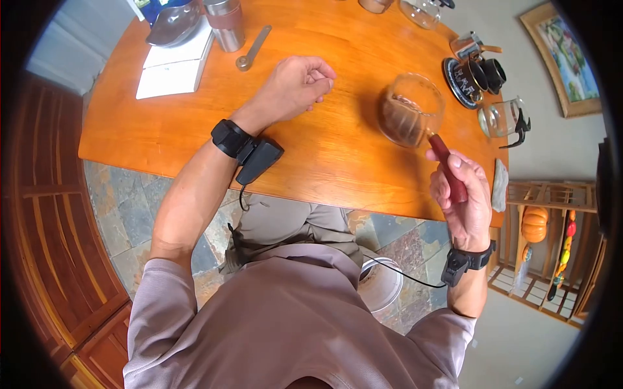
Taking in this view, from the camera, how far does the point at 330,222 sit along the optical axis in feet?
1.578

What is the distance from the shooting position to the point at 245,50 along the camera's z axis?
27.3 cm

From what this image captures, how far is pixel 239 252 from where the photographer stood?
1.339 ft

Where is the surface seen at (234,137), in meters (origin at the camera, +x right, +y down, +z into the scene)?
(-0.084, -0.060, 0.219)

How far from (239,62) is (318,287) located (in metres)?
0.422

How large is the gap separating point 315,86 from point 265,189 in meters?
0.165

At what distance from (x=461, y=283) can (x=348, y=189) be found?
10.26 inches

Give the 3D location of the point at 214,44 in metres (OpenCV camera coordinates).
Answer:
(-0.168, -0.262, 0.264)

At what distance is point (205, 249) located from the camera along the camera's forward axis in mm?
980

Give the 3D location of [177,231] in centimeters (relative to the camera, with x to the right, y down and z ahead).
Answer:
(-16.9, 5.6, 21.8)

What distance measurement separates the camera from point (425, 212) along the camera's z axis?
12.77 inches

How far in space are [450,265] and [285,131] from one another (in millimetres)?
298

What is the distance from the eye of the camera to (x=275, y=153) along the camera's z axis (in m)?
0.243

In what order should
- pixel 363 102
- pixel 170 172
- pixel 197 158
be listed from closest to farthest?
pixel 197 158 → pixel 170 172 → pixel 363 102

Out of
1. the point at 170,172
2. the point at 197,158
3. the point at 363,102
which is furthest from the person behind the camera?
the point at 363,102

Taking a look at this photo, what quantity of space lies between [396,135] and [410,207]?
0.510ft

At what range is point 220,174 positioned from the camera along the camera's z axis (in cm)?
23.5

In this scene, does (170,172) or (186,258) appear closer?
(186,258)

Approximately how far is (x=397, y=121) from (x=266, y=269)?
1.076 feet

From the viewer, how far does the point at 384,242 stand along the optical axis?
3.657 feet

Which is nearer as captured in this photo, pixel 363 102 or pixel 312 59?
pixel 312 59

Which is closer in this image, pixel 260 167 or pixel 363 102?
pixel 260 167

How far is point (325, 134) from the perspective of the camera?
11.69 inches
